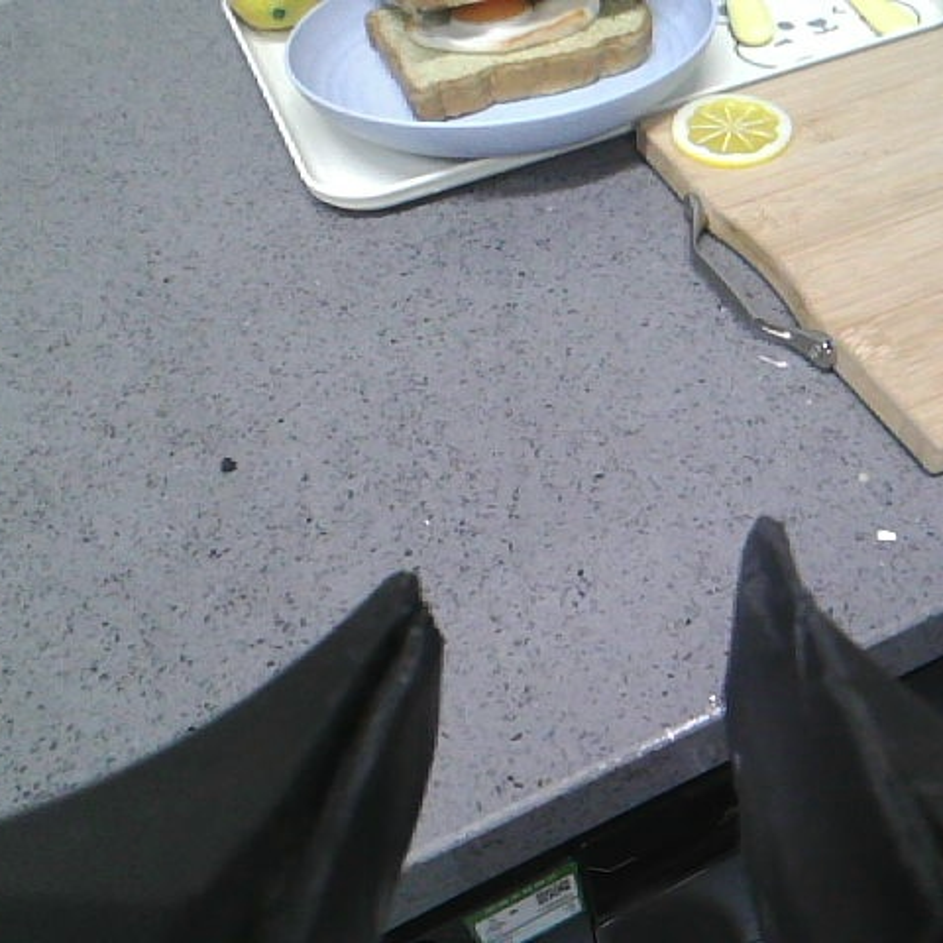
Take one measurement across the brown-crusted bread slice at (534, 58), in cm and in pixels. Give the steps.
Real size ≈ 13.4 cm
Edge pixels: (387, 64), (644, 55)
Size in the image = √((644 - 387)² + (64 - 55)²) = 257 px
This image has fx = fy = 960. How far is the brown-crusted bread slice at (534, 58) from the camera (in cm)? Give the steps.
Depth = focal length · real size / size in the image = 960 · 13.4 / 257 = 50.1 cm
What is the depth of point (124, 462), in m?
0.368
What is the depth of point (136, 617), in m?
0.323
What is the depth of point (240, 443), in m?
0.372
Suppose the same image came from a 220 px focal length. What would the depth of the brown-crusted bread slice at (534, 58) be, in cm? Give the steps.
Depth = focal length · real size / size in the image = 220 · 13.4 / 257 = 11.5 cm
